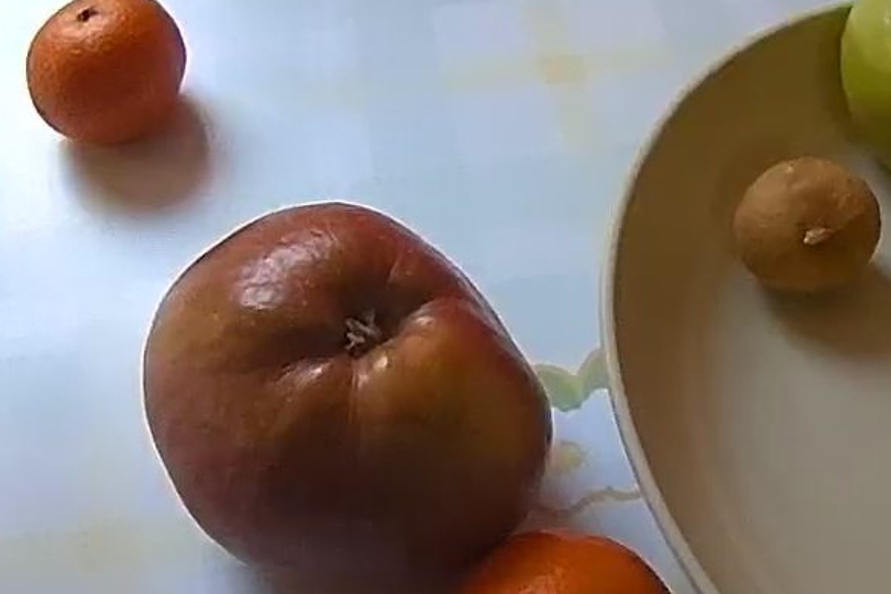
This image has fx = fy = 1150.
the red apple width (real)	5.6 cm
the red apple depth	15.6 cm
